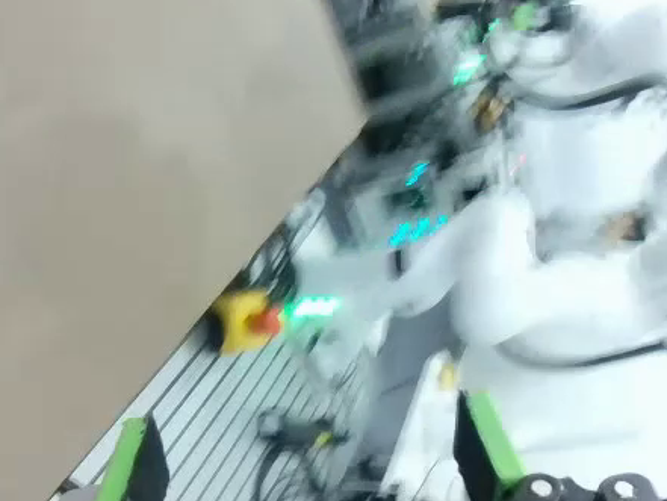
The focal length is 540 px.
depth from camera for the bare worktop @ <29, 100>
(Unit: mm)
403 millimetres
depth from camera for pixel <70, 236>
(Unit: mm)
429 millimetres
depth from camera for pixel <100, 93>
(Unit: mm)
474 millimetres
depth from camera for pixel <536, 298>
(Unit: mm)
753 millimetres
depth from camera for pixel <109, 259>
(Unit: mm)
464 millimetres
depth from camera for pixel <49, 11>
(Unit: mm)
424 millimetres
